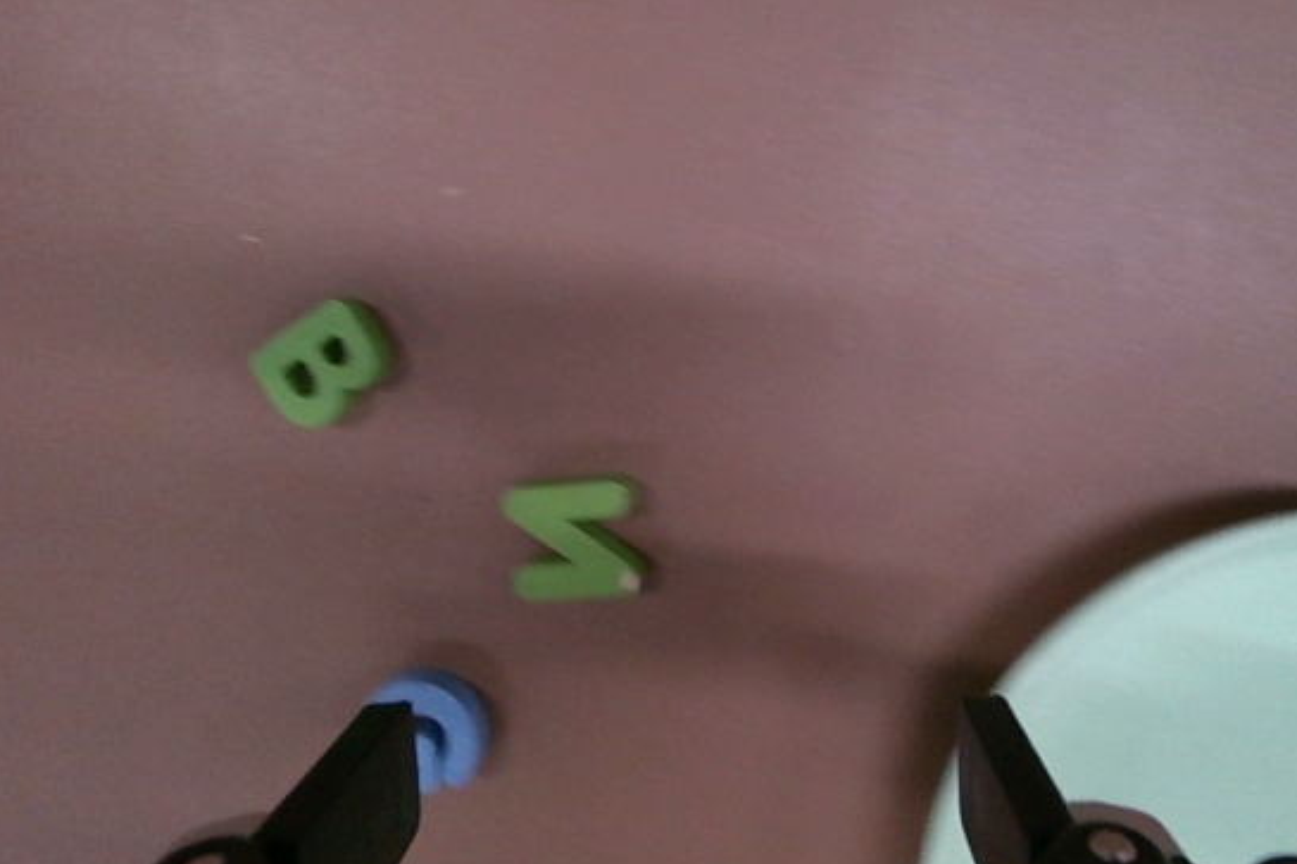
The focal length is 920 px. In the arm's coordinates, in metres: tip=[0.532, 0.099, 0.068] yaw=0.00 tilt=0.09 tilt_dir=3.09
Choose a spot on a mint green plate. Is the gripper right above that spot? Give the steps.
Mint green plate: at (1283, 686)
Going straight down, the gripper lands at: (729, 581)
Gap right in the image ≈ 0.137 m
Gap up in the image ≈ -0.025 m
Image right, in the arm's axes = (cos(yaw), sin(yaw)) = (cos(0.00), sin(0.00)) = (1.000, 0.000)
Image up, in the arm's axes = (-sin(yaw), cos(yaw)) = (0.000, 1.000)
Move = gap right × image right + gap up × image up = 0.137 × (1.000, 0.000) + (-0.025) × (0.000, 1.000) = (0.137, -0.025) m
New position = tip + move = (0.532, 0.099) + (0.137, -0.025) = (0.669, 0.074) m
Length of the move = √(0.137² + (-0.025)²) = 0.139 m
Lined up (within 0.02 m)? 0.139 ≥ 0.02, so no
